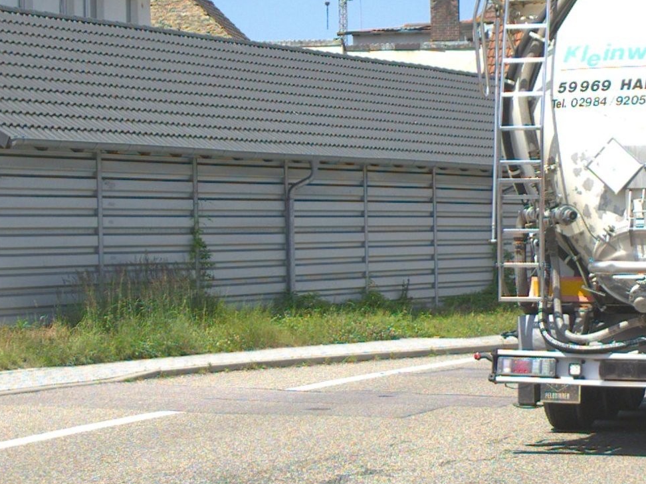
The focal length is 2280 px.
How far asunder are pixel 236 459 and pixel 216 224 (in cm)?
1577

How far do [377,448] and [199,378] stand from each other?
8.42m

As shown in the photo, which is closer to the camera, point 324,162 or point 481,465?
point 481,465

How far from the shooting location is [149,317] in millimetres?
29536

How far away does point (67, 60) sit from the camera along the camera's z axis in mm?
32005

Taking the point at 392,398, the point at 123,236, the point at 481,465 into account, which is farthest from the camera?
the point at 123,236

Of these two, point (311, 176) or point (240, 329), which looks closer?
point (240, 329)

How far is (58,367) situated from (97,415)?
6083 mm

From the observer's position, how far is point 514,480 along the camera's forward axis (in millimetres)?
15542

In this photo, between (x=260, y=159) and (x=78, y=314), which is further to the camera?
(x=260, y=159)

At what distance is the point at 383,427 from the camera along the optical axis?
1979 cm

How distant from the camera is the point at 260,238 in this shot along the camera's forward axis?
111 ft

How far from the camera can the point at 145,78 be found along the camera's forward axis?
33418 mm

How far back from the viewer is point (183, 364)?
27184mm

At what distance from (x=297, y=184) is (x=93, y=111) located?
5.04m

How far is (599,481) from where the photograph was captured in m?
15.6

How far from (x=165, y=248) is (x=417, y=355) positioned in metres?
3.75

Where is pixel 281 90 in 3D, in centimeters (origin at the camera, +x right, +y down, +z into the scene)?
(-68, -244, 3693)

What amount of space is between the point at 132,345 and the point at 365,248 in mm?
8919

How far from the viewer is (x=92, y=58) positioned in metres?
32.6

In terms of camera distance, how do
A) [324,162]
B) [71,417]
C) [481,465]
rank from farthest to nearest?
[324,162]
[71,417]
[481,465]

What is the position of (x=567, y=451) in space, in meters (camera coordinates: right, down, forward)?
(1.93, 1.64, 17.91)

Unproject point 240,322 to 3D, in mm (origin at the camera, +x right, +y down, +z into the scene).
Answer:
(-1142, 1105, 31468)
